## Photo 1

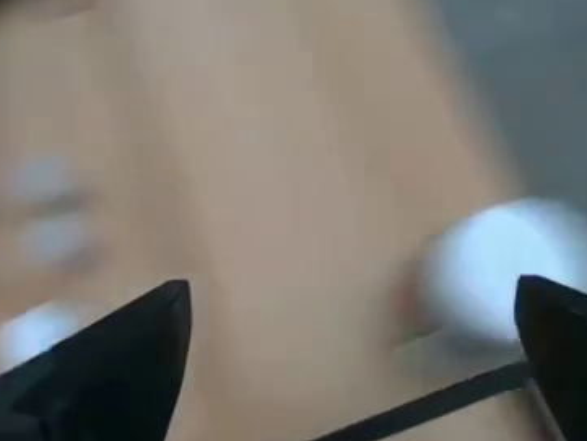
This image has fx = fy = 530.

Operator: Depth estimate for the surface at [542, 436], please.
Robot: 38.7 cm
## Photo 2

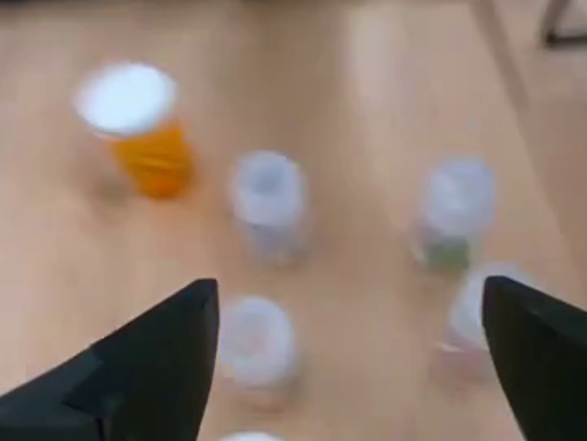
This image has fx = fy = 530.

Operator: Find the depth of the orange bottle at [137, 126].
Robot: 25.4 cm
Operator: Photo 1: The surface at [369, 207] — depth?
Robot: 46.9 cm
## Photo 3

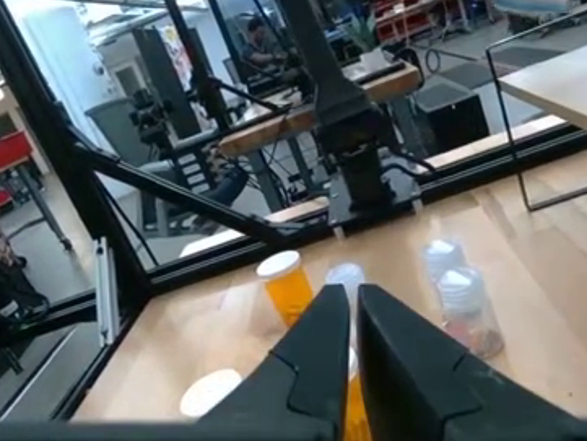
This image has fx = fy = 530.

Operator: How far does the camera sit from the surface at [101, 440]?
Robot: 3.4 cm
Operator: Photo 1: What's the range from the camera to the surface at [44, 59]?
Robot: 52.3 cm
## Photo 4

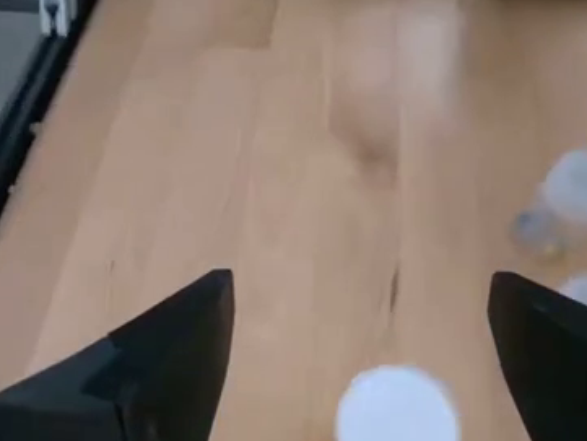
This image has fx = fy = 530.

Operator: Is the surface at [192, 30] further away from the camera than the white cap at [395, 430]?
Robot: Yes
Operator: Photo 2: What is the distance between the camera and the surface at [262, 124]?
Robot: 33.3 cm
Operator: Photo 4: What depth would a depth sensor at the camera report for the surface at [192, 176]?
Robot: 32.8 cm
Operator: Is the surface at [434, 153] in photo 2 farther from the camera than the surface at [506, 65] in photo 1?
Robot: No
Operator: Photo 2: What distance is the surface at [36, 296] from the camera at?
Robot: 28.3 cm
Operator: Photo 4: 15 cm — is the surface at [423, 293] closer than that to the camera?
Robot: No
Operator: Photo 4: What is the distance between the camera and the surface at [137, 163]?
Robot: 33.4 cm
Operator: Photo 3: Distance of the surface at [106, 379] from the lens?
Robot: 58.9 cm
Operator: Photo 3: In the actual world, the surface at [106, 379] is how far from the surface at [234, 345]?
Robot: 15.9 cm
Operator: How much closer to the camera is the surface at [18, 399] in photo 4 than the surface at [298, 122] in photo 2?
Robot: 27.2 cm
